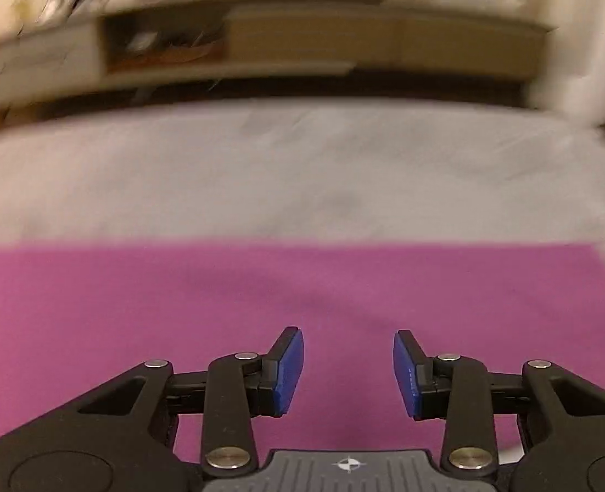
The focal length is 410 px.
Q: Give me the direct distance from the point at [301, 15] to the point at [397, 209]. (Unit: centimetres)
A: about 116.9 centimetres
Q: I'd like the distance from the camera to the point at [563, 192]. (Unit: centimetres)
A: about 28.9 centimetres
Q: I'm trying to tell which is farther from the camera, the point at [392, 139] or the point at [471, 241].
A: the point at [392, 139]
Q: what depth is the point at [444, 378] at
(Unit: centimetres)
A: about 8.8 centimetres
